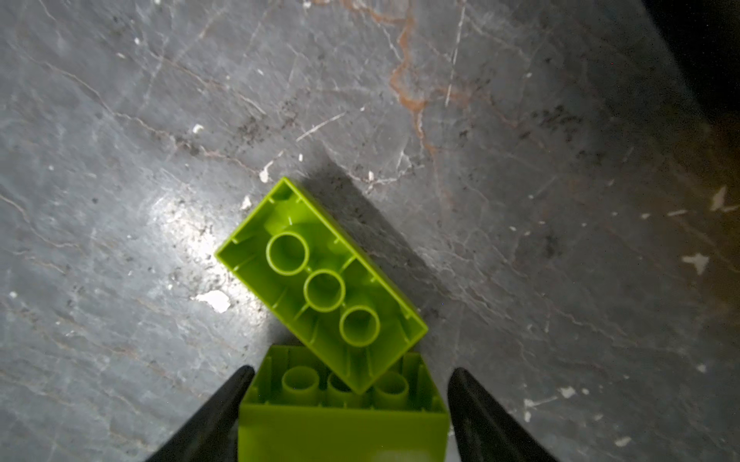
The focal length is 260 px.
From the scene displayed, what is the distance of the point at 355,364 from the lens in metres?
0.090

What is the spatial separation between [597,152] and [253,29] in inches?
5.32

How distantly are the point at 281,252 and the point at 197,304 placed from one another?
1.92 inches

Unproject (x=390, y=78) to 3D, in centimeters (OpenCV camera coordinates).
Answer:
(1.3, -5.2, 9.4)

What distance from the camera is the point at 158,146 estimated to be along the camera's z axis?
0.314 ft

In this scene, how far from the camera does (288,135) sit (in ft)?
0.316

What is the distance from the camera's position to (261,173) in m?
0.098

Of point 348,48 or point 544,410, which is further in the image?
point 544,410

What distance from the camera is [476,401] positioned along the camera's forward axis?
7.7 cm

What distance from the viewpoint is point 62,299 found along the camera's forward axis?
0.103 meters

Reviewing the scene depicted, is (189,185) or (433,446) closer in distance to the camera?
(433,446)

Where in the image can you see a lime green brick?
(344,424)

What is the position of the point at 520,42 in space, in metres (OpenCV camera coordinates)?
(0.061, -0.064, 0.094)

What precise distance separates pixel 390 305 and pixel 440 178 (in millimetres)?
49

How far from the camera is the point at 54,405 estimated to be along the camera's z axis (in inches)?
4.27

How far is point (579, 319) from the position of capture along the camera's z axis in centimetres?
10.9

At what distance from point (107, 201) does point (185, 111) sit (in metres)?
0.044
